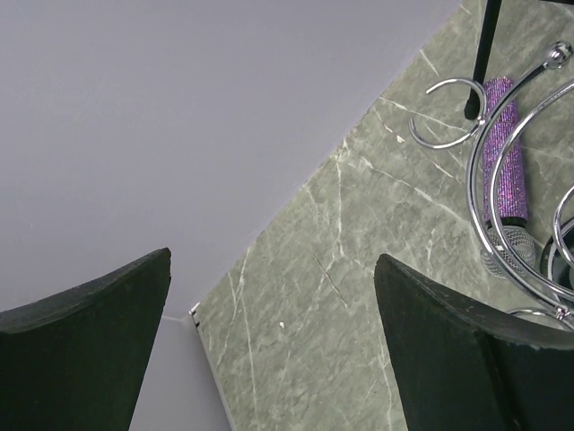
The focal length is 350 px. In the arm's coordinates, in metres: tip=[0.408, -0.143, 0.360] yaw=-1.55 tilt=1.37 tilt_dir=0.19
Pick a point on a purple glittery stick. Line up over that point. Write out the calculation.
Purple glittery stick: at (511, 188)
Where the gripper would land: (477, 335)
Gap right in the picture: about 0.073 m
Gap up in the picture: about 0.144 m
Picture right, in the arm's axes = (cos(yaw), sin(yaw)) = (cos(-1.55), sin(-1.55)) = (0.021, -1.000)
Picture up, in the arm's axes = (-sin(yaw), cos(yaw)) = (1.000, 0.021)
Move = gap right * picture right + gap up * picture up = 0.073 * (0.021, -1.000) + 0.144 * (1.000, 0.021) = (0.146, -0.070) m
Target = tip + move = (0.408, -0.143) + (0.146, -0.070) = (0.554, -0.213) m
Length of the move = sqrt(0.146^2 + (-0.070)^2) = 0.162 m
Lined up already (within 0.02 m)? 0.162 >= 0.02, so no
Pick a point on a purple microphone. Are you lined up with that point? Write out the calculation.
Purple microphone: at (513, 206)
Where the gripper would land: (477, 335)
Gap right in the picture: about 0.071 m
Gap up in the picture: about 0.121 m
Picture right, in the arm's axes = (cos(yaw), sin(yaw)) = (cos(-1.55), sin(-1.55)) = (0.021, -1.000)
Picture up, in the arm's axes = (-sin(yaw), cos(yaw)) = (1.000, 0.021)
Move = gap right * picture right + gap up * picture up = 0.071 * (0.021, -1.000) + 0.121 * (1.000, 0.021) = (0.122, -0.068) m
Target = tip + move = (0.408, -0.143) + (0.122, -0.068) = (0.530, -0.211) m
Length of the move = sqrt(0.122^2 + (-0.068)^2) = 0.140 m
Lined up (within 0.02 m)? 0.140 >= 0.02, so no
